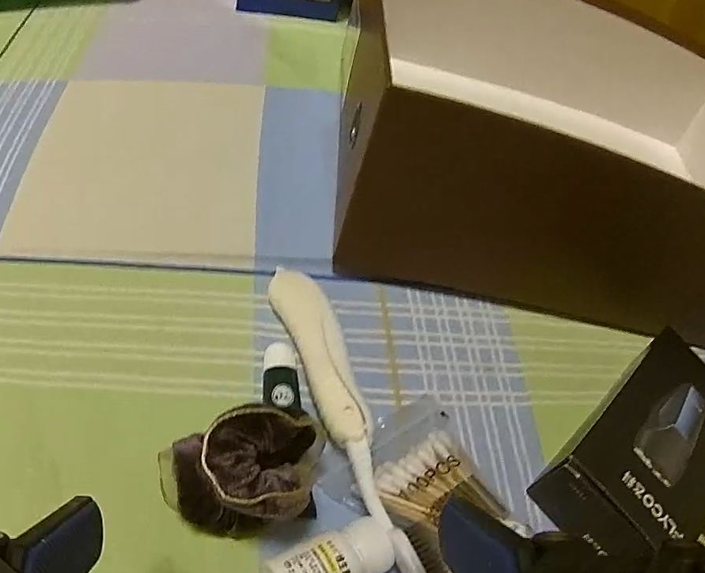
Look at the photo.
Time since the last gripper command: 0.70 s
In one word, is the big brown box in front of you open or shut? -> Open
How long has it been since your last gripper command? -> It has been 0.70 s since my last gripper command.
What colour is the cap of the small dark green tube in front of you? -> White
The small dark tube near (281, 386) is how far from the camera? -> 261 mm
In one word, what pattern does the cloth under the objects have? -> Plaid
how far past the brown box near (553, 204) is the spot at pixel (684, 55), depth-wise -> 162 mm
